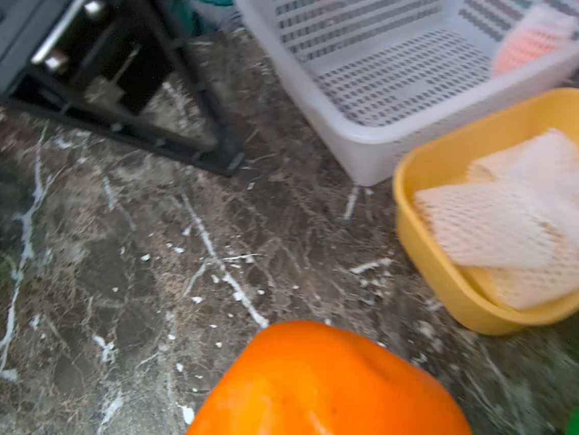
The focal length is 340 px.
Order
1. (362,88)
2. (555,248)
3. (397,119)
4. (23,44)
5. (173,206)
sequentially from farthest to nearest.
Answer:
1. (362,88)
2. (397,119)
3. (173,206)
4. (555,248)
5. (23,44)

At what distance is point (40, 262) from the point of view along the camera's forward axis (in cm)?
34.7

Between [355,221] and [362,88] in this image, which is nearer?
[355,221]

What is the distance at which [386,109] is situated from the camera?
414 mm

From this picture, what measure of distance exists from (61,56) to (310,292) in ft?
0.761

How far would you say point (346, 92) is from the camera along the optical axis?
0.436 metres

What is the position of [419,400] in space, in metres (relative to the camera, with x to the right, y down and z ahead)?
(0.029, 0.037, 0.070)

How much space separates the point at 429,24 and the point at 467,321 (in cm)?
41.5

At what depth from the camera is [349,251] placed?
32.0 centimetres

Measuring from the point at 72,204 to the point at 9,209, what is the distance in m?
0.064

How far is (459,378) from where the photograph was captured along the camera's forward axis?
0.249 metres

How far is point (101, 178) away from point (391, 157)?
1.018 ft

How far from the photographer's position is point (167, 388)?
27.0 cm

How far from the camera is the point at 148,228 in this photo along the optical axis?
1.170ft

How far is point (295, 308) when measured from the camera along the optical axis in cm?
29.5

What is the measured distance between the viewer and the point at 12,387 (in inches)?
11.16

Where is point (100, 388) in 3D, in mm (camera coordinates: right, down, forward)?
(-147, 126, 276)

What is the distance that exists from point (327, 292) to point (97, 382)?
0.645 feet

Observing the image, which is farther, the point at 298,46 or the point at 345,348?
the point at 298,46

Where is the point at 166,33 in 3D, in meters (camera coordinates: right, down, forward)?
(-0.044, -0.062, 0.135)

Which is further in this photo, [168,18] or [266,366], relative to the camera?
[168,18]

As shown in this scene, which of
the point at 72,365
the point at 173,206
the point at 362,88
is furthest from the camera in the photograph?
the point at 362,88

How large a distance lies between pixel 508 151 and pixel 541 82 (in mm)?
64
